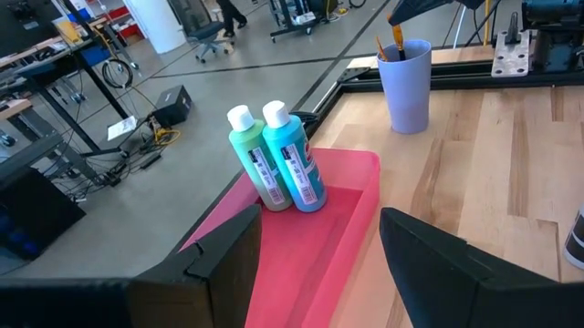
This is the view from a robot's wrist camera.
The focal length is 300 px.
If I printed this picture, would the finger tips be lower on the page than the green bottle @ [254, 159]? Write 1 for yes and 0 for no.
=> 1.
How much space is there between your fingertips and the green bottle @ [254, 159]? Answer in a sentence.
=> Measured at the fingertips, my distance to the green bottle @ [254, 159] is 27.8 cm.
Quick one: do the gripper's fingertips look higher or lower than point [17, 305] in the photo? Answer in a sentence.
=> In the photo, the gripper's fingertips appear higher than point [17, 305].
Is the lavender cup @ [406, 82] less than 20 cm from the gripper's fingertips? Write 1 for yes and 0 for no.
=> 0
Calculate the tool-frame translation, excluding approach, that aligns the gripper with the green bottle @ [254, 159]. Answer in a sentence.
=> The sideways and vertical offset from the gripper's axis to the green bottle @ [254, 159] is 6.3 cm left and 6.6 cm down.
